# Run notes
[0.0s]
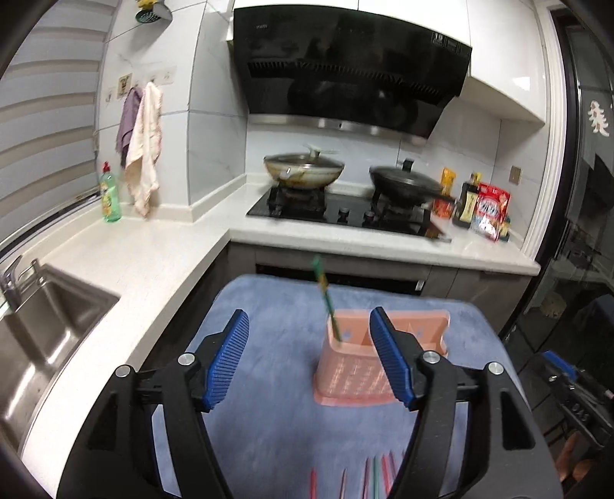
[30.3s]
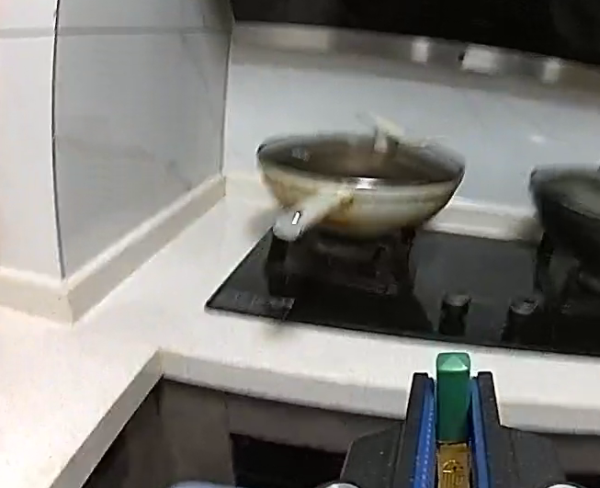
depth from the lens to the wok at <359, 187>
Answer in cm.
74.4

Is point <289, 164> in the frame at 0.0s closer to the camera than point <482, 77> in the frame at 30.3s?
yes

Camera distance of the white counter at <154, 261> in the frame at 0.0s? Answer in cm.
48.5

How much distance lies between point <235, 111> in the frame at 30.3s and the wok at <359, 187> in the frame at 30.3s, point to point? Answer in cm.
52.2

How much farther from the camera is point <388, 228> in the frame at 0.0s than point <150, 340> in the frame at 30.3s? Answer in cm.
12.4

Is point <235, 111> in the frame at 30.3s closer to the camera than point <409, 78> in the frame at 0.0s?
no

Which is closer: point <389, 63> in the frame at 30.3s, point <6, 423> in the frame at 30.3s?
point <6, 423> in the frame at 30.3s

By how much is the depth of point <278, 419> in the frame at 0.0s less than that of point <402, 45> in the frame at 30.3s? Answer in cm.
71.1

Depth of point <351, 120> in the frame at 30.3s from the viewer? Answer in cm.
111.6

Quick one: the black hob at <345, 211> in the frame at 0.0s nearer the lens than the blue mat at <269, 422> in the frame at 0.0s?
no

